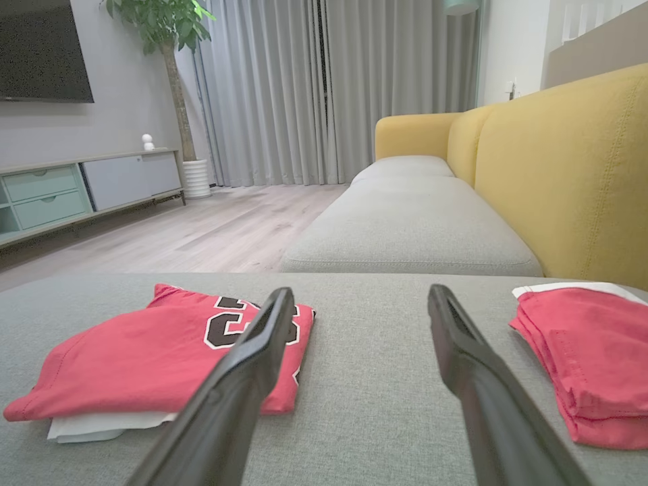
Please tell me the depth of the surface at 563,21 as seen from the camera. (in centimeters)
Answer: 141.8 centimeters
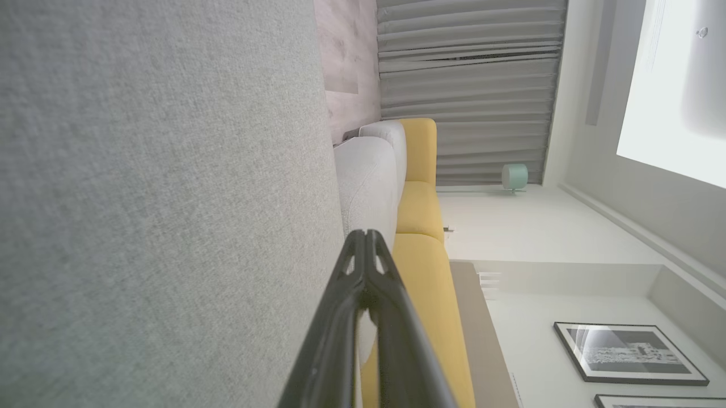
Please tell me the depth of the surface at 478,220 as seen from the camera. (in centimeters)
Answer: 262.7 centimeters
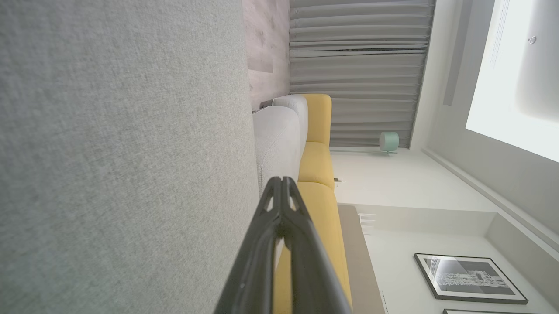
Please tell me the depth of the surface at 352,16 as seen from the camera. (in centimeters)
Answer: 300.8 centimeters
